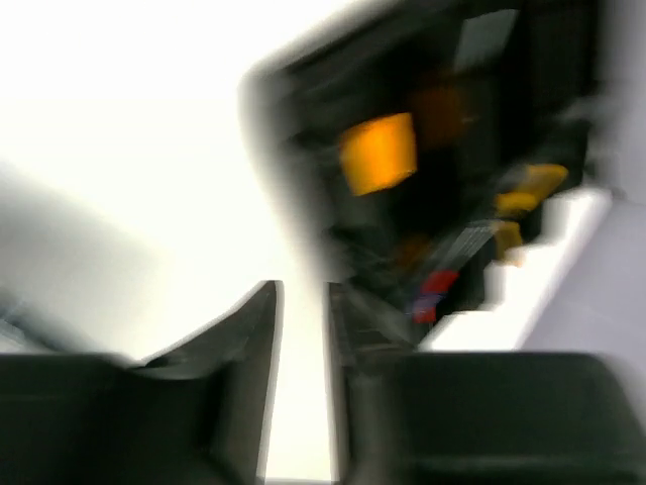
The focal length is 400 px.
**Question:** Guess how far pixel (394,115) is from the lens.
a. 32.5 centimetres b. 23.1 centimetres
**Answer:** a.

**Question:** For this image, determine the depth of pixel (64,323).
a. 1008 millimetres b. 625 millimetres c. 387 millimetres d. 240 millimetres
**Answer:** d.

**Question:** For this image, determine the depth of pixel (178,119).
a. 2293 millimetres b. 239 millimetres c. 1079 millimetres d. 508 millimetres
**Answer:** b.

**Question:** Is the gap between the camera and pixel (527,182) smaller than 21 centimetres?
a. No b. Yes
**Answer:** a.

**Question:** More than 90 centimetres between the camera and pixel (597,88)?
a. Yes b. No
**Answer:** b.

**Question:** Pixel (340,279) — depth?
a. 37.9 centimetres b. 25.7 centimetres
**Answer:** a.

